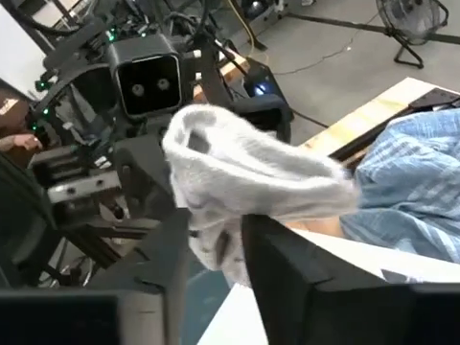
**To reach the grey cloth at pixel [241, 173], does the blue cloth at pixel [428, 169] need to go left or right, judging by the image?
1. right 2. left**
2

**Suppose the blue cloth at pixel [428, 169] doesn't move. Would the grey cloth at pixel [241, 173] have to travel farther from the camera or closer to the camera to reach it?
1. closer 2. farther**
2

